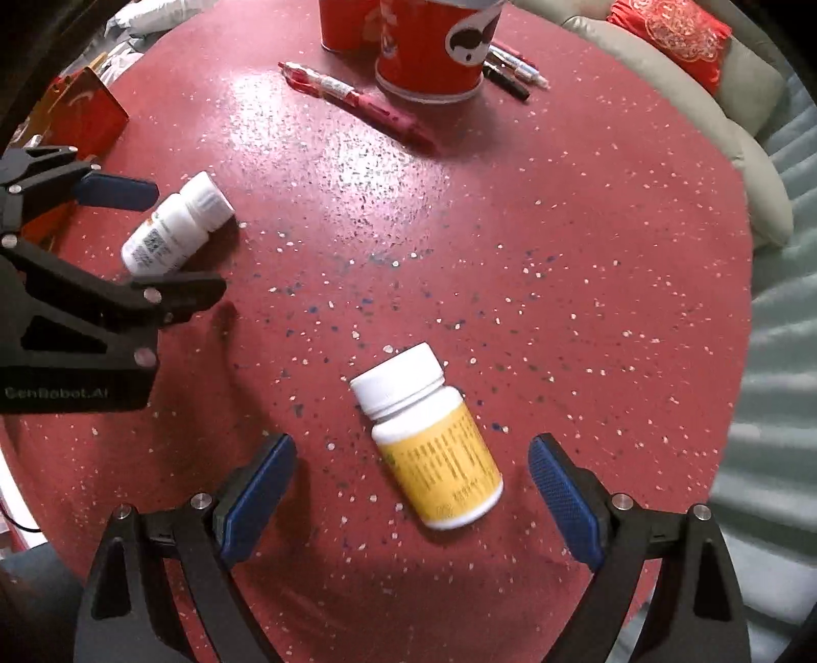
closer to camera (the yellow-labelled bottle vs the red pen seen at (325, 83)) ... The yellow-labelled bottle
